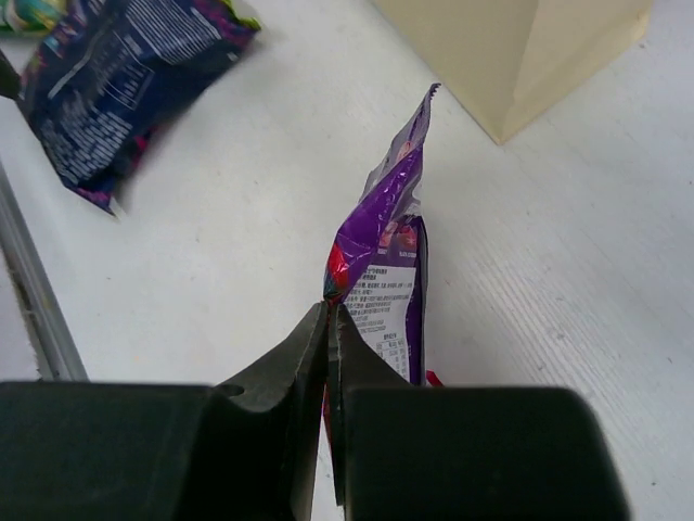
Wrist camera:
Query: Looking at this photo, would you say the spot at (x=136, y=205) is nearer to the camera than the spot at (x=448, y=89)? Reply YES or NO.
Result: NO.
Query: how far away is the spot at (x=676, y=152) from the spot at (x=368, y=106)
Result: 199 mm.
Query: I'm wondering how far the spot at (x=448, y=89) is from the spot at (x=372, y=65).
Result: 63 mm.
